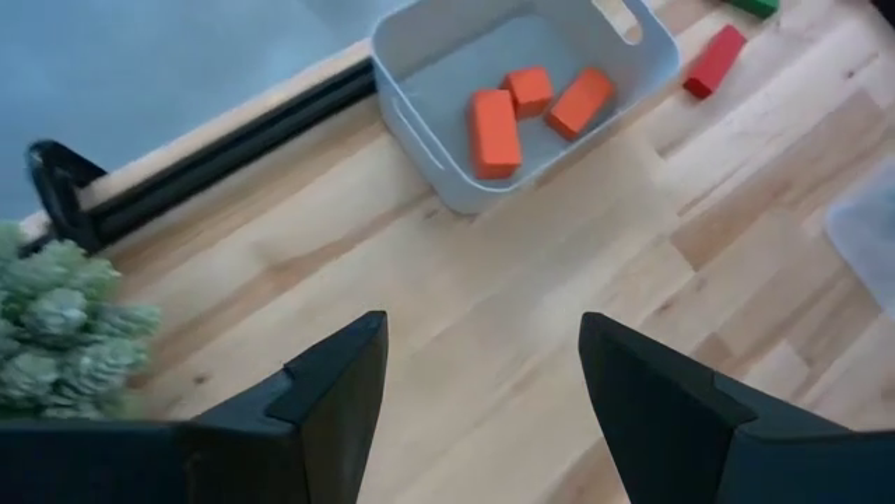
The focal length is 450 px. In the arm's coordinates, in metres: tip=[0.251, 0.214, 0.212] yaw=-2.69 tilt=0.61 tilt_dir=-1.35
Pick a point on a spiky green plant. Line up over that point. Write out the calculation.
Spiky green plant: pixel (56, 329)
Going straight down, the gripper lands at: (417, 357)
Gap right in the image ≈ -0.174 m
Gap up in the image ≈ 0.010 m
Image right, in the arm's axes = (cos(yaw), sin(yaw)) = (cos(-2.69), sin(-2.69)) = (-0.900, -0.436)
Image up, in the arm's axes = (-sin(yaw), cos(yaw)) = (0.436, -0.900)
Move = gap right × image right + gap up × image up = -0.174 × (-0.900, -0.436) + 0.010 × (0.436, -0.900) = (0.161, 0.067) m
New position = tip + move = (0.251, 0.214) + (0.161, 0.067) = (0.412, 0.281) m
Distance to move = √(0.161² + 0.067²) = 0.174 m
Lined up already (within 0.02 m)? 0.174 ≥ 0.02, so no
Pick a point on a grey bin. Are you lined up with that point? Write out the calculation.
Grey bin: pixel (420, 133)
Going straight down, the gripper lands at: (417, 357)
Gap right in the image ≈ -0.005 m
Gap up in the image ≈ 0.144 m
Image right, in the arm's axes = (cos(yaw), sin(yaw)) = (cos(-2.69), sin(-2.69)) = (-0.900, -0.436)
Image up, in the arm's axes = (-sin(yaw), cos(yaw)) = (0.436, -0.900)
Move = gap right × image right + gap up × image up = -0.005 × (-0.900, -0.436) + 0.144 × (0.436, -0.900) = (0.067, -0.127) m
New position = tip + move = (0.251, 0.214) + (0.067, -0.127) = (0.318, 0.087) m
Distance to move = √(0.067² + (-0.127)²) = 0.144 m
Lined up (within 0.02 m)? 0.144 ≥ 0.02, so no
